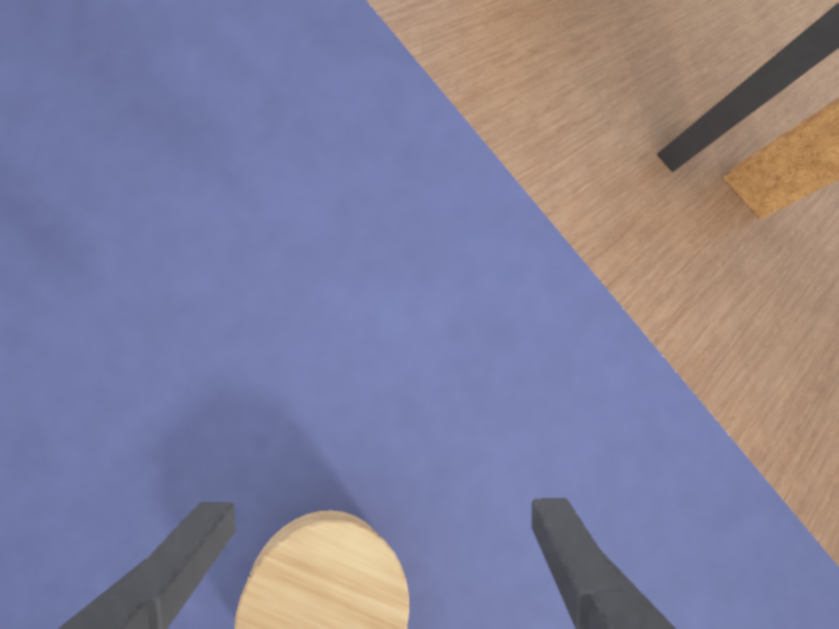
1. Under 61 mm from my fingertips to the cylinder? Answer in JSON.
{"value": true}
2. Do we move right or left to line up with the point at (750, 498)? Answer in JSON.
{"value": "right"}
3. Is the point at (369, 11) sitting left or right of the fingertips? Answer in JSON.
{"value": "left"}
